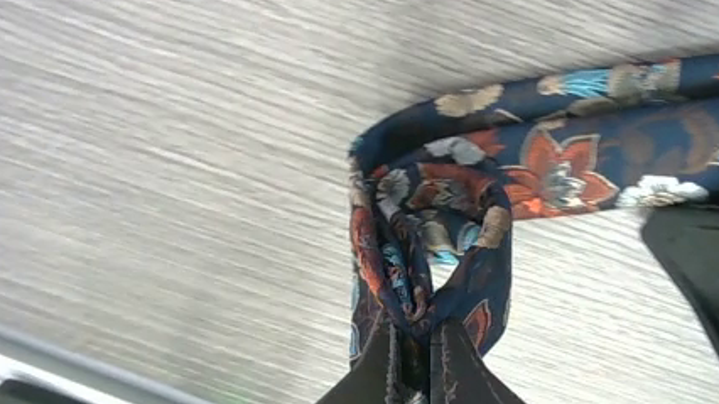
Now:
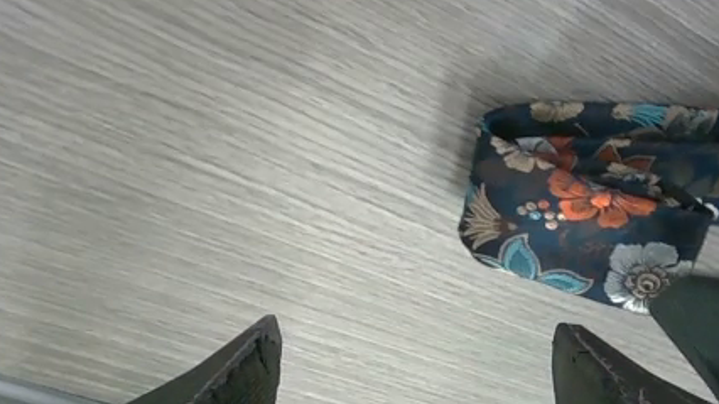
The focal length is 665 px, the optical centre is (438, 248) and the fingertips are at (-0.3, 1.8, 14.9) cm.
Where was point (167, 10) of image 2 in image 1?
[99, 7]
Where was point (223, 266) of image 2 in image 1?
[216, 253]
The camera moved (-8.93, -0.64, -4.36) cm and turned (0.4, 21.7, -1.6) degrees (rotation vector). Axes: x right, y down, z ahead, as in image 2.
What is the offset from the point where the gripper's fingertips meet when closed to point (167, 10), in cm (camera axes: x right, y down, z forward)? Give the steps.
Same point in image 1: (99, 7)
Lens distortion: small
With the camera's turn undone = (99, 7) rotated by (-0.4, -21.7, 1.6) degrees = (-306, -87)
Parallax in x = -306 - 167 = -473 px
Pixels from centre = -306 - 438 = -744 px
Depth = (focal length * move right - pixels from centre * move ahead) / parallax = (665 * (-8.93) - (-744) * (-4.36)) / (-473) = (-5938.45 - 3243.84) / (-473) = -9182.29 / (-473) = 19.4 cm
Right of the camera = (x - centre x) * depth / focal length = (167 - 438) * 19.4 / 665 = -7.9 cm
Down from the camera = (y - centre y) * depth / focal length = (10 - 248) * 19.4 / 665 = -6.9 cm
From the fingertips = (right, down, depth) - fingertips = (-7.9, -6.9, 19.4) - (-0.3, 1.8, 14.9) = (-7.6, -8.7, 4.5) cm
Would closing now pinch that exact spot? no
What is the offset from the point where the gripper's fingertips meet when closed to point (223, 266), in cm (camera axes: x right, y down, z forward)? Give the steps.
Same point in image 1: (216, 253)
Lens distortion: small
With the camera's turn undone = (216, 253) rotated by (-0.4, -21.7, 1.6) degrees = (-123, 248)
Parallax in x = -123 - 223 = -346 px
Pixels from centre = -123 - 438 = -561 px
Depth = (focal length * move right - pixels from centre * move ahead) / parallax = (665 * (-8.93) - (-561) * (-4.36)) / (-346) = (-5938.45 - 2445.96) / (-346) = -8384.41 / (-346) = 24.2 cm
Right of the camera = (x - centre x) * depth / focal length = (223 - 438) * 24.2 / 665 = -7.8 cm
Down from the camera = (y - centre y) * depth / focal length = (266 - 248) * 24.2 / 665 = 0.7 cm
From the fingertips = (right, down, depth) - fingertips = (-7.8, 0.7, 24.2) - (-0.3, 1.8, 14.9) = (-7.5, -1.1, 9.3) cm
Would closing now pinch that exact spot? no
